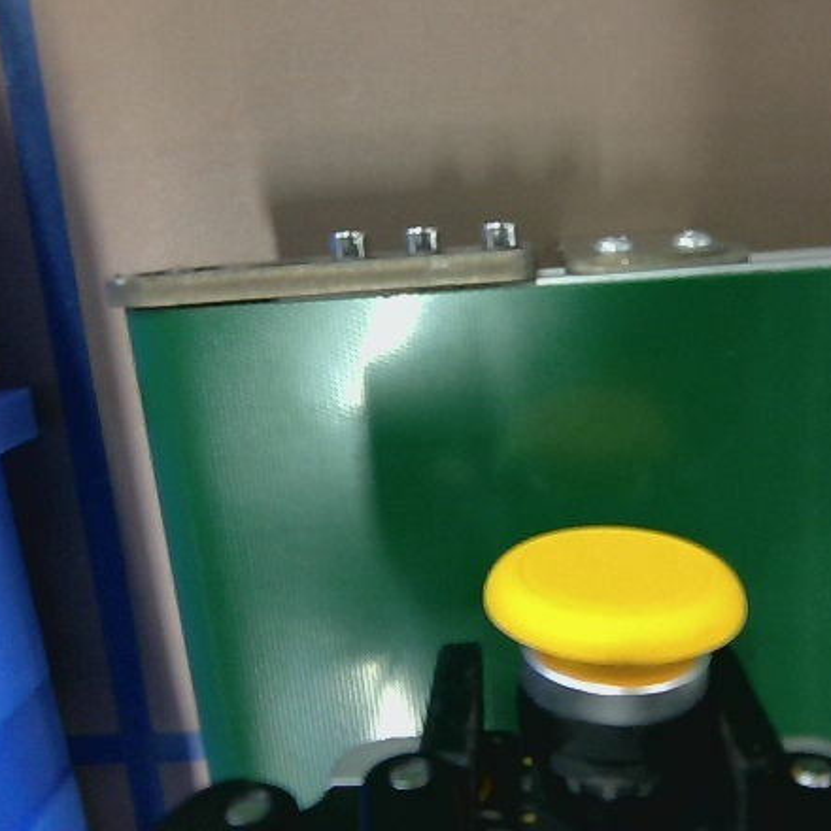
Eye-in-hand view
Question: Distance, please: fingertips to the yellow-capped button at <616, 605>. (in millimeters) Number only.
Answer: 34

